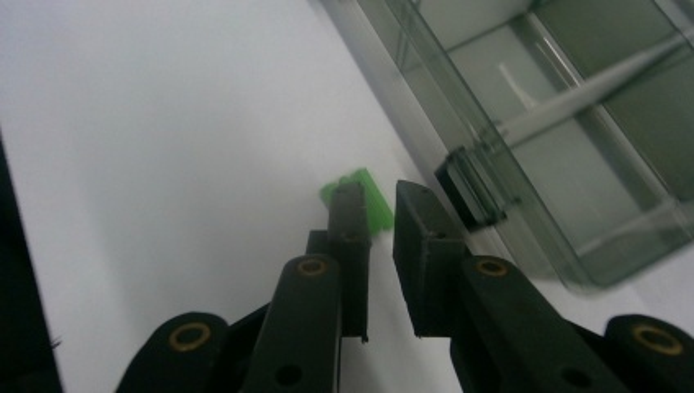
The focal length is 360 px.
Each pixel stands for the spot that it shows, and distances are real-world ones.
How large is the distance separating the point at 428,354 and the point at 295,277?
8.3 cm

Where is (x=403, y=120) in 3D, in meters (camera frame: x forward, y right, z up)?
(0.146, 0.023, 0.031)

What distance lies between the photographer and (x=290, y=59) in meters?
0.154

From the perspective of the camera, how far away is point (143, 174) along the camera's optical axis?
147 mm

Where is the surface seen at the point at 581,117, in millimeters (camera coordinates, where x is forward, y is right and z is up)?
(139, 93, 31)

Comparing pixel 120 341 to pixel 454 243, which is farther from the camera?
pixel 120 341

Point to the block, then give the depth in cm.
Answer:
[360, 197], 9.4 cm

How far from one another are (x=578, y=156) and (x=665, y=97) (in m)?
0.031

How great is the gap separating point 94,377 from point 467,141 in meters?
0.158

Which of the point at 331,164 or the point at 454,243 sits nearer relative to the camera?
the point at 454,243

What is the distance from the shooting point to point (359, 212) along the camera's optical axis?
8.8 cm

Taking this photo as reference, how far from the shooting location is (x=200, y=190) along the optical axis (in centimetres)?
14.4

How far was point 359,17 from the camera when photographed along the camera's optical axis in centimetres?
15.6

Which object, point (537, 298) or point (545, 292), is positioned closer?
point (537, 298)

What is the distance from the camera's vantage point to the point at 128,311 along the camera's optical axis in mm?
136

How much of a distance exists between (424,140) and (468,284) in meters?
0.087

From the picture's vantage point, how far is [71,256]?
14.1cm

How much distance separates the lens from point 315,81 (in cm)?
15.2
